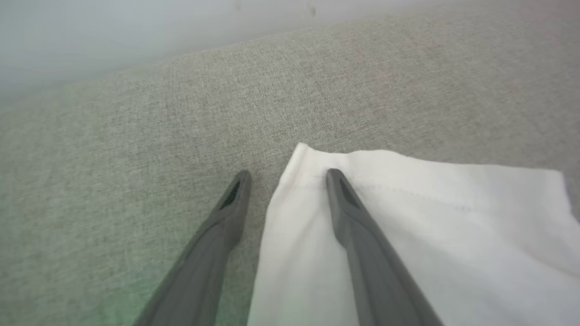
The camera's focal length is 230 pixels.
Prompt: Find the distance between point column 44, row 57 and point column 259, row 8. Give it in centimetres. Format: JSON
Response: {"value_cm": 22.2}

Prompt: the camera and point column 44, row 57 less than 50 centimetres apart? Format: JSON
Response: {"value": true}

Prompt: What is the true 3D distance from point column 67, row 0 to point column 296, row 1? Give it in centimetres. Format: JSON
Response: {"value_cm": 22.1}

Prompt: Judge whether point column 67, row 0 lies more than 40 centimetres away from the camera. Format: JSON
Response: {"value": false}

Prompt: In this image, which is closer: point column 66, row 21 or point column 296, row 1? Format: JSON
Response: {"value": "point column 66, row 21"}

Prompt: How far back from the lens is point column 70, row 3? Give it in centimetres. Format: JSON
Response: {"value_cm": 18.2}

